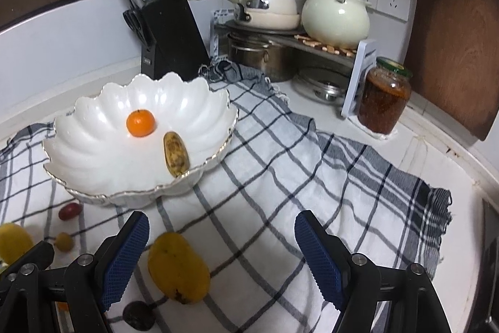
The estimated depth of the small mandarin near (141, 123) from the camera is 0.335 m.
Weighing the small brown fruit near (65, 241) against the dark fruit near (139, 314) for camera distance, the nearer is the dark fruit.
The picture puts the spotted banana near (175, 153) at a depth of 0.284 m.
